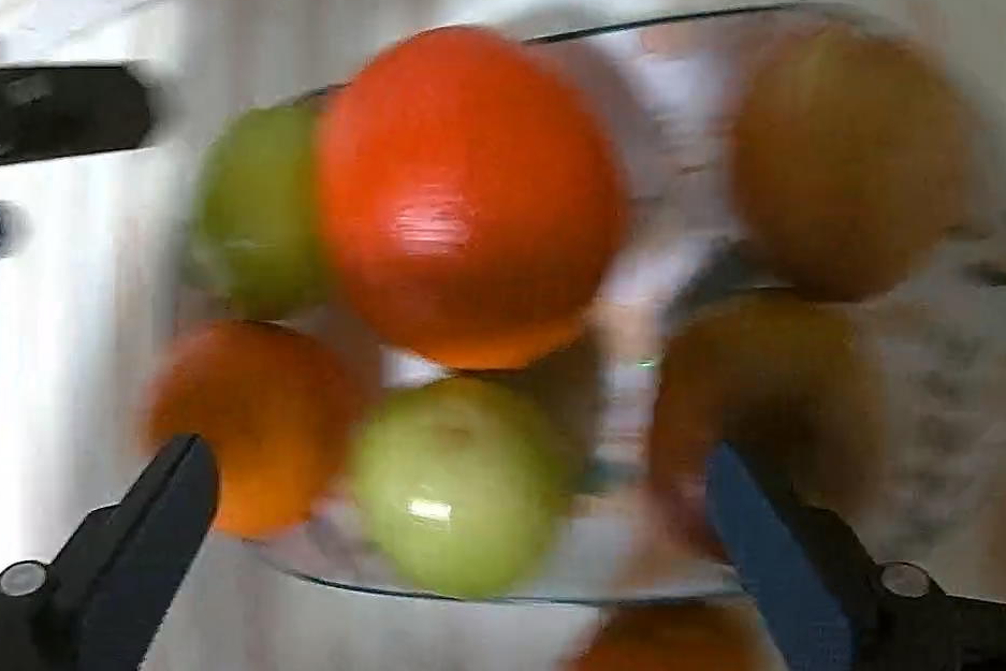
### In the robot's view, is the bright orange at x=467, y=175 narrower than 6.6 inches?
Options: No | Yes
Yes

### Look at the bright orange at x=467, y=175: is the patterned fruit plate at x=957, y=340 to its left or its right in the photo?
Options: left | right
right

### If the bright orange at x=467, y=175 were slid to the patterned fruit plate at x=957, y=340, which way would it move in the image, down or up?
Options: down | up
down

